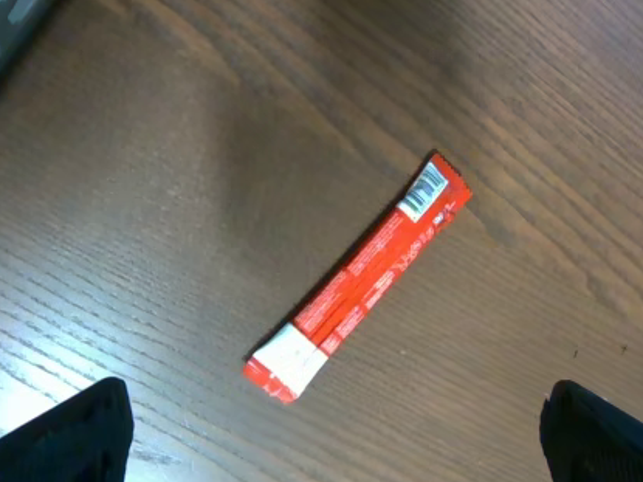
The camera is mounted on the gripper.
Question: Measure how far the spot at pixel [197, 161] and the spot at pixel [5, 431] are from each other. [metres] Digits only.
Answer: 0.154

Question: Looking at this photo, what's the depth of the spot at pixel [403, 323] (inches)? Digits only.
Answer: 11.1

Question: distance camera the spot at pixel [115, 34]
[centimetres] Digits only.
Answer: 24.1

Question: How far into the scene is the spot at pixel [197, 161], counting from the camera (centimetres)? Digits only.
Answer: 25.2

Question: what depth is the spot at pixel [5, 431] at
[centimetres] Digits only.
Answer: 23.6

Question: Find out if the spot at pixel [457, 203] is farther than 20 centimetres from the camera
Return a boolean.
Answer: true

